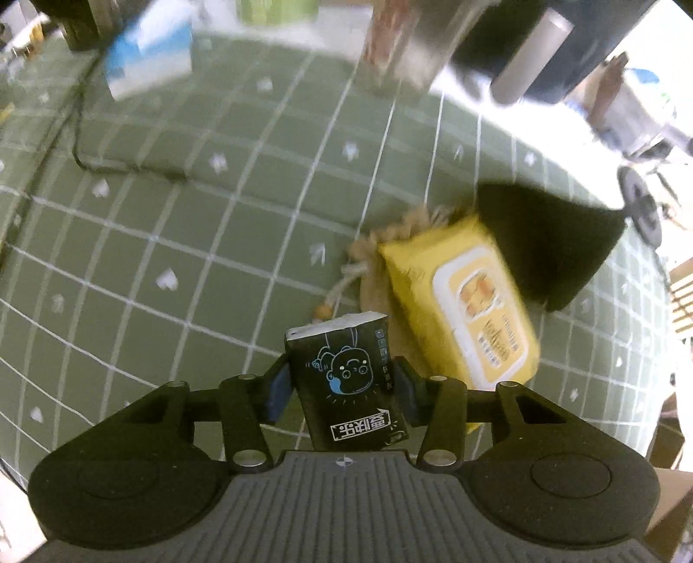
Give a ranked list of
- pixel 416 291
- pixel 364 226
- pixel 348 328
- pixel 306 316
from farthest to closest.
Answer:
1. pixel 364 226
2. pixel 306 316
3. pixel 416 291
4. pixel 348 328

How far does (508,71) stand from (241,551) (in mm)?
367

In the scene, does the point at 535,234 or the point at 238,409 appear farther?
the point at 535,234

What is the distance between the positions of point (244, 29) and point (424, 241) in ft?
1.015

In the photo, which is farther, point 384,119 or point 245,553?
point 384,119

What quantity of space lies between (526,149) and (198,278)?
359mm

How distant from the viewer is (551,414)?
2.77 inches

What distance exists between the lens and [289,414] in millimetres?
202

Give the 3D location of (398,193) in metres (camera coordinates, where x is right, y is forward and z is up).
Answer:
(0.044, 0.251, 0.077)

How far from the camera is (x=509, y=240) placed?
0.209 meters

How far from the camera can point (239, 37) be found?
10.07 inches

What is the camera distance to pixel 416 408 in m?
0.098

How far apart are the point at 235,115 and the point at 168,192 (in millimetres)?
88

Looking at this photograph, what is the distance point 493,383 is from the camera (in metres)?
0.195

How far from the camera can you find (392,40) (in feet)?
0.638

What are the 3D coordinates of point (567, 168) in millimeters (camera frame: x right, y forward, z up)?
(285, 316, 153)

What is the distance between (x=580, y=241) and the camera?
18.0cm

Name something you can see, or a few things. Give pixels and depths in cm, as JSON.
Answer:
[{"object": "tan drawstring pouch", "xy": [372, 285], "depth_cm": 22.0}, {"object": "green checked cloth", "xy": [195, 242], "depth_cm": 21.1}, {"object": "small black tissue pack", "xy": [346, 381], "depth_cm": 12.6}, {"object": "yellow wipes pack", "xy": [468, 303], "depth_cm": 19.4}]
